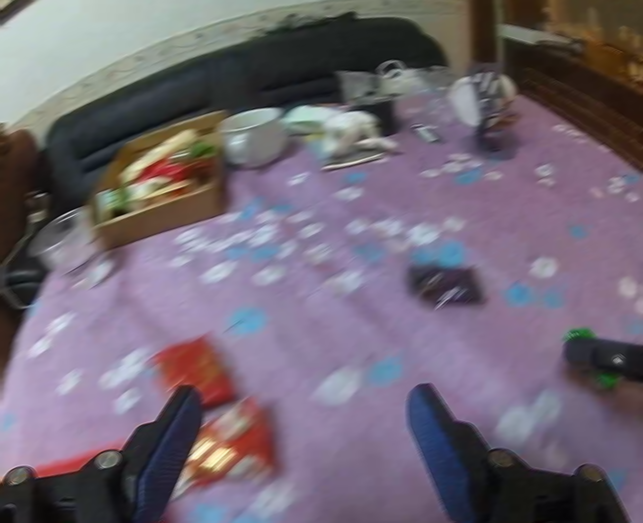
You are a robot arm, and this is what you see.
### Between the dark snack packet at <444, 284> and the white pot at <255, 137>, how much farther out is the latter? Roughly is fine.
roughly 17 cm

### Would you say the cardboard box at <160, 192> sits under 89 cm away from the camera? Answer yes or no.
yes

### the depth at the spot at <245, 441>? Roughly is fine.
roughly 17 cm

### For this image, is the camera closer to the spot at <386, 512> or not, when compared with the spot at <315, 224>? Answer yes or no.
yes

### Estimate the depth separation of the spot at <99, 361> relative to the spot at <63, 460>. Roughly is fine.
roughly 7 cm

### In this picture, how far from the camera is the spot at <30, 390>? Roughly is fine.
roughly 22 cm

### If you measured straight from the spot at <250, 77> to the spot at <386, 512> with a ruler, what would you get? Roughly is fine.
roughly 141 cm

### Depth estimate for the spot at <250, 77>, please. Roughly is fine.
roughly 121 cm

